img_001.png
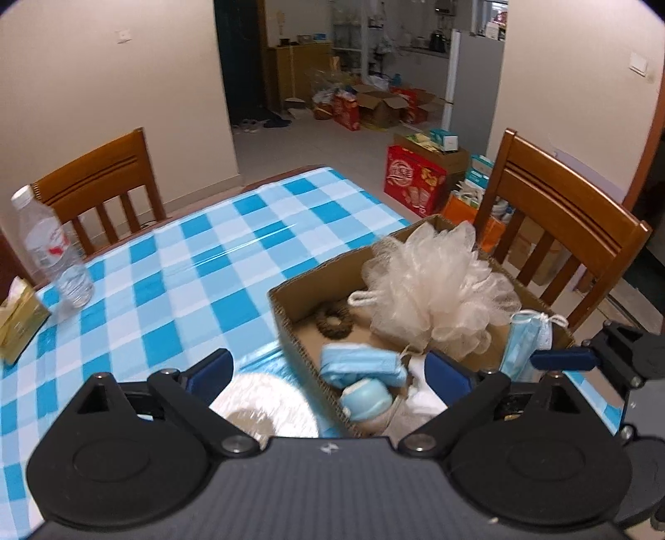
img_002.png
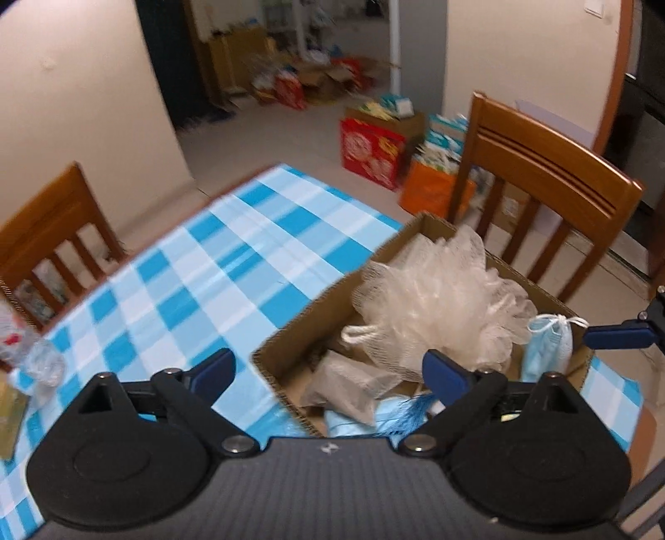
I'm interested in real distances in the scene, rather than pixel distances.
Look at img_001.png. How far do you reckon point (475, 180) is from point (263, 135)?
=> 87.1 inches
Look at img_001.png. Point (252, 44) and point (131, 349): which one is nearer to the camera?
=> Point (131, 349)
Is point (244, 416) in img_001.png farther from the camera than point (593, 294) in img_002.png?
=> No
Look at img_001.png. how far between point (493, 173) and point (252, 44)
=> 145.3 inches
